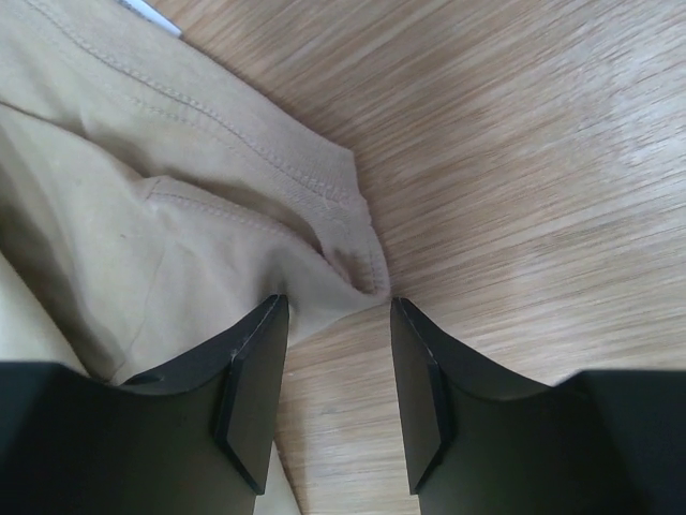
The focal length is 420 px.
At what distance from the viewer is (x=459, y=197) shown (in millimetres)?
129

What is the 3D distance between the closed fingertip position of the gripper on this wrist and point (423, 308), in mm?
31

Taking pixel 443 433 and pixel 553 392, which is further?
pixel 443 433

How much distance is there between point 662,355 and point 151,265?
187mm

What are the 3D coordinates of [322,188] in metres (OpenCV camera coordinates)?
(-0.007, -0.022, 0.136)

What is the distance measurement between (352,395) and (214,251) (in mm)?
85

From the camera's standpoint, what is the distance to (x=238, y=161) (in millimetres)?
140

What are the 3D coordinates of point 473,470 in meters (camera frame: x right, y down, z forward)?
(0.019, 0.032, 0.063)

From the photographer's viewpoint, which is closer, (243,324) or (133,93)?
(243,324)

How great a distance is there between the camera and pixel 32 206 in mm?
174

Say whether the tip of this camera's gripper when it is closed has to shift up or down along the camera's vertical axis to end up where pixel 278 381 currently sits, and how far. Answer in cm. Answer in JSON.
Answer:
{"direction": "down", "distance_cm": 2.1}

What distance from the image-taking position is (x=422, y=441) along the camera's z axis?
9.0cm

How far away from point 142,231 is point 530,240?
140mm

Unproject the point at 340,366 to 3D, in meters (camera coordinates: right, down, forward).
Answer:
(-0.002, 0.046, 0.177)

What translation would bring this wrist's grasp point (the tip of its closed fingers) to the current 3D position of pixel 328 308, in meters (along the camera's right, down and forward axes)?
(-0.003, 0.001, 0.005)

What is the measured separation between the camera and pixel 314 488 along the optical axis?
225 millimetres

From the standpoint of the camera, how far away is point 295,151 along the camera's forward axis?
0.437ft

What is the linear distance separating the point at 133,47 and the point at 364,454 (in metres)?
0.191

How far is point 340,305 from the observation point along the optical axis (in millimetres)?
152

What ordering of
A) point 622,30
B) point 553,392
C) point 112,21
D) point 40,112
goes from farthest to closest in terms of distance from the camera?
point 40,112 > point 112,21 > point 622,30 > point 553,392

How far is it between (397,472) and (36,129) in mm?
209

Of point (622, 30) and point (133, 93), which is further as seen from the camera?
point (133, 93)

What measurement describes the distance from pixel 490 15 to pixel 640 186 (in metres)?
0.061

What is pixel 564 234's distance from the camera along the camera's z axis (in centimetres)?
12.5

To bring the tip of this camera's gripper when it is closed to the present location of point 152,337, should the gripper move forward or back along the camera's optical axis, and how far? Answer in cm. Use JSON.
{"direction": "forward", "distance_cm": 3.9}

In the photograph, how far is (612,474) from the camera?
3.3 cm

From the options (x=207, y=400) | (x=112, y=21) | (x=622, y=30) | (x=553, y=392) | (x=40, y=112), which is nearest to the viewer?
(x=553, y=392)
